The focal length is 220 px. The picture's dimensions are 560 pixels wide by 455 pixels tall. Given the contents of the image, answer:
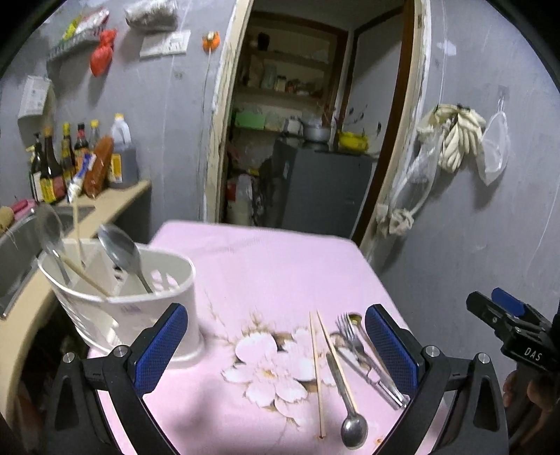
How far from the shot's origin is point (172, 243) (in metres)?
0.384

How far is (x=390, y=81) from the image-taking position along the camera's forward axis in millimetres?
882

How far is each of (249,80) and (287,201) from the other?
1.262 metres

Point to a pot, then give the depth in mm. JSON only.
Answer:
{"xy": [317, 133], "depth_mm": 1256}

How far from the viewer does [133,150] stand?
20.83 inches

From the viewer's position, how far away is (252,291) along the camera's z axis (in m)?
0.329

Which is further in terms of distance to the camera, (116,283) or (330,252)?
(330,252)

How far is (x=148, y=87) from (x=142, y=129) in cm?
15.2

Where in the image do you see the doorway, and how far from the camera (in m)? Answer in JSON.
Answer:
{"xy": [315, 116], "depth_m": 1.750}

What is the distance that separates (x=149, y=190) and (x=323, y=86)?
1796 millimetres

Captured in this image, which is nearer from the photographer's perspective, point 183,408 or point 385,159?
point 183,408

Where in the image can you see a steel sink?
(18, 245)

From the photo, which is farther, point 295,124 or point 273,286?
point 295,124

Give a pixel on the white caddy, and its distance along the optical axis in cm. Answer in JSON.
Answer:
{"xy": [140, 315], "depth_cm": 14.2}

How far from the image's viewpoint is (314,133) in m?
1.261

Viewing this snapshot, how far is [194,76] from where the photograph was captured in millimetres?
487

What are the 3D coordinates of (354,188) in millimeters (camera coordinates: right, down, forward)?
(461, -330, 1200)

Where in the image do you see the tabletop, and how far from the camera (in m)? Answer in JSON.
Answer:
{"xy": [280, 266], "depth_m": 0.393}

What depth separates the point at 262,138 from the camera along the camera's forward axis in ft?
5.830

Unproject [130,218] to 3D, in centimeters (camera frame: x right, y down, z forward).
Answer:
(-58.0, -10.2, 70.7)

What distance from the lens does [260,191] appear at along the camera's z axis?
1799 millimetres

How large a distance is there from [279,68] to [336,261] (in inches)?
75.70
